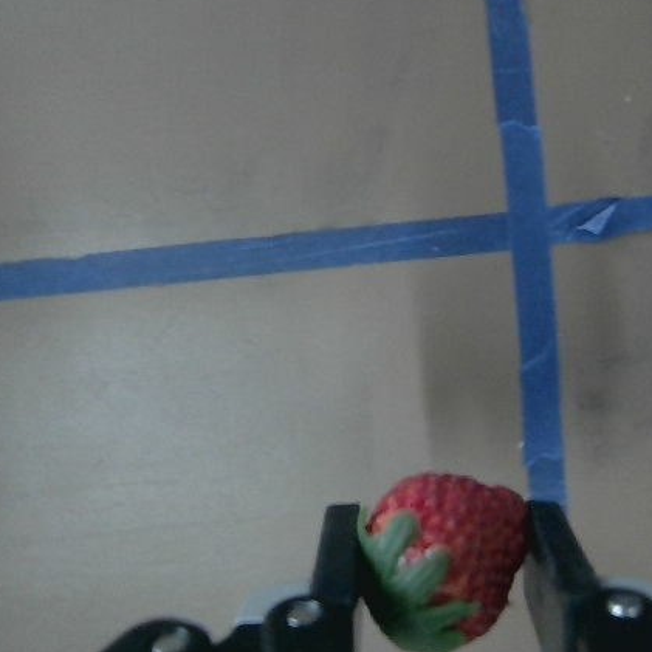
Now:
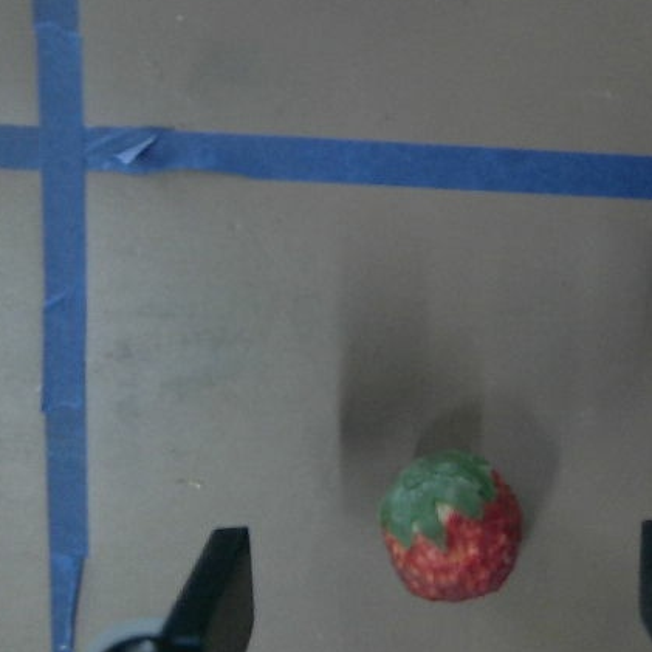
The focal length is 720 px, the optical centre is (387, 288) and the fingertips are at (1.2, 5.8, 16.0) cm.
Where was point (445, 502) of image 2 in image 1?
out of view
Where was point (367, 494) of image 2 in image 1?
out of view
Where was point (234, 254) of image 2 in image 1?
out of view
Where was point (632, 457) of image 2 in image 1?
out of view
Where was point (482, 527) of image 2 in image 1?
out of view
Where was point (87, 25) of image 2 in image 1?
[545, 118]
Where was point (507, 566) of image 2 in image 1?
out of view
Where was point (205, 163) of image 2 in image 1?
out of view
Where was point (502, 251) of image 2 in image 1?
out of view
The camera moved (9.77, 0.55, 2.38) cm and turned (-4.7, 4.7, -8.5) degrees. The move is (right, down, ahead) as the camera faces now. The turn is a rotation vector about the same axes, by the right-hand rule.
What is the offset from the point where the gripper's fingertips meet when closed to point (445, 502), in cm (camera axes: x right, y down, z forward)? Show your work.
In image 1: out of view, so can't triangulate
Depth ≈ 15.3 cm
Right of the camera = (x − centre x) × depth / focal length = (445 − 387) × 15.3 / 720 = 1.2 cm
Down from the camera = (y − centre y) × depth / focal length = (502 − 288) × 15.3 / 720 = 4.5 cm
Offset = (right, down, depth) − fingertips = (1.2, 4.5, 15.3) − (1.2, 5.8, 16.0) = (0.0, -1.3, -0.7) cm
Would the fingertips close on that exact spot? maybe
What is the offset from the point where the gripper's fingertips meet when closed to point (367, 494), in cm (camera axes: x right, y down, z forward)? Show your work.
In image 1: out of view, so can't triangulate
Depth ≈ 18.0 cm
Right of the camera = (x − centre x) × depth / focal length = (367 − 387) × 18.0 / 720 = -0.5 cm
Down from the camera = (y − centre y) × depth / focal length = (494 − 288) × 18.0 / 720 = 5.2 cm
Offset = (right, down, depth) − fingertips = (-0.5, 5.2, 18.0) − (1.2, 5.8, 16.0) = (-1.7, -0.6, 2.0) cm
Would the fingertips close on that exact spot? no
